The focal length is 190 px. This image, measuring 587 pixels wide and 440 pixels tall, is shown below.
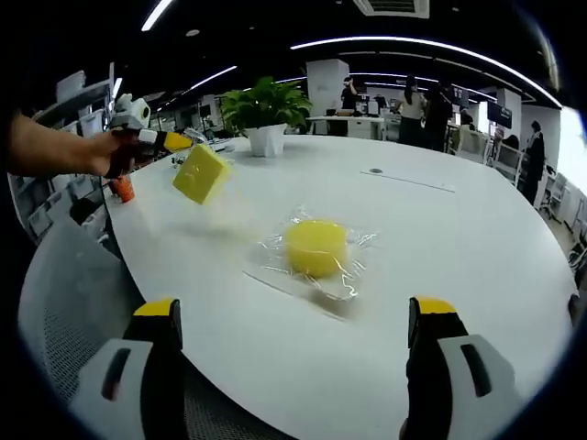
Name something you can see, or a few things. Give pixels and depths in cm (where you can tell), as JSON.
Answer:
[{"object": "yellow block", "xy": [315, 246], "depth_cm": 22.6}, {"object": "clear bag", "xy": [316, 266]}, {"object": "white table", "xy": [441, 247], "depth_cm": 24.2}]

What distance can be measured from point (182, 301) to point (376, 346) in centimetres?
23.6

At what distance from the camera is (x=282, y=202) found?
0.412 m

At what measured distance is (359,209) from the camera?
0.361 metres

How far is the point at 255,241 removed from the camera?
11.99 inches

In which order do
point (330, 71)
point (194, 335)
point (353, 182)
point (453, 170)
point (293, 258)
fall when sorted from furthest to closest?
point (330, 71) → point (453, 170) → point (353, 182) → point (293, 258) → point (194, 335)

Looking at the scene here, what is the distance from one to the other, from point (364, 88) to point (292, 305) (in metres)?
6.863

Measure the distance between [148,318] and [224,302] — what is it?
15.1 cm

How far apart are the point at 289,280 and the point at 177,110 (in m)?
6.730

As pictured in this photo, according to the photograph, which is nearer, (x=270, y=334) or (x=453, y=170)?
(x=270, y=334)

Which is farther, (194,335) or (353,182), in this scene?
(353,182)

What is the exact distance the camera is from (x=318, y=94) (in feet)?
16.399

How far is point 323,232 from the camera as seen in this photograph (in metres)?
0.244

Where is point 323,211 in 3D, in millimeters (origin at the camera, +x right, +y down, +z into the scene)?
(54, -10, 367)

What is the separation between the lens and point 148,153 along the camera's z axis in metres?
0.246

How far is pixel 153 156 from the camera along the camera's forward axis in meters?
0.266

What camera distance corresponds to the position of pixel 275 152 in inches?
30.25

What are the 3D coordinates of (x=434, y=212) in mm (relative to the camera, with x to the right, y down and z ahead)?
(291, -9, 328)
